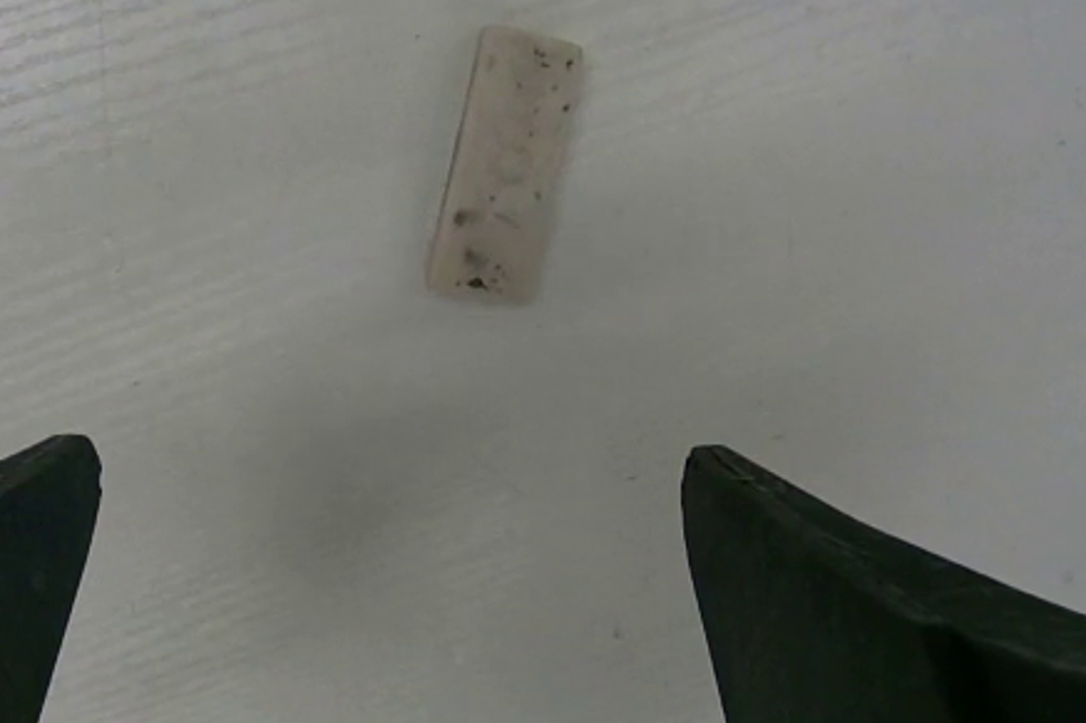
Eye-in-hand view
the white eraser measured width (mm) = 20
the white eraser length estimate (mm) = 52
